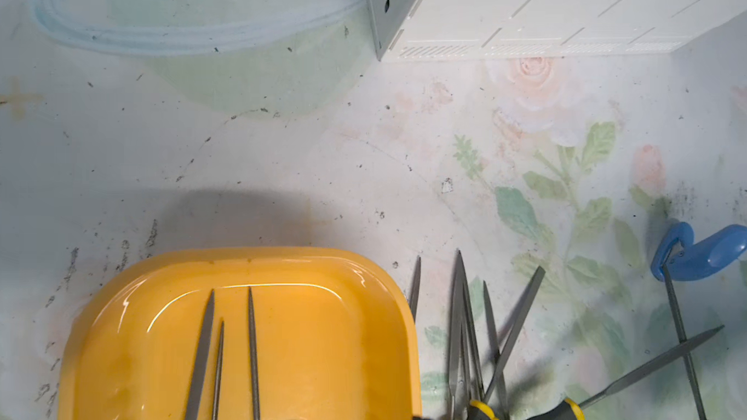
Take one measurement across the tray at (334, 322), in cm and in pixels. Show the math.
Real span ≈ 16.5 cm
Edges: (60, 386), (419, 383)
Apparent span = √((419 − 60)² + (386 − 383)²) = 359 px
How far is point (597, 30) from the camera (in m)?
0.309
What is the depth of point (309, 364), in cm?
24.6
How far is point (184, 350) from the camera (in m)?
0.226
